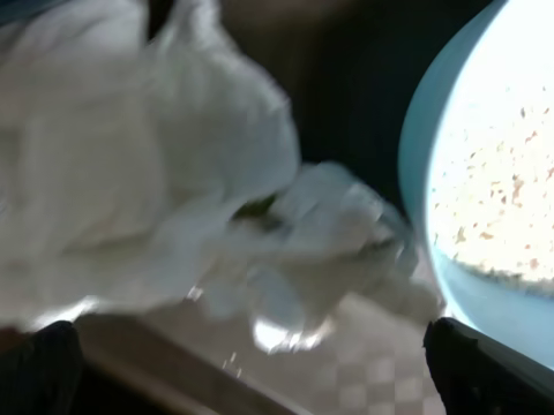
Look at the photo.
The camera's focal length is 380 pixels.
Let me know whether the spot at pixel (364,310) is farther from the camera than 80 millimetres. True or false? true
Let me know whether the spot at pixel (533,125) is farther from the camera than 180 millimetres. True or false? false
Let me know whether the spot at pixel (189,321) is farther from the camera than 250 millimetres. True or false? false
Let me know whether the spot at pixel (364,390) is farther from the camera than 80 millimetres. True or false? true
Let me know whether the spot at pixel (119,143) is farther from the camera than 200 millimetres. True or false? false
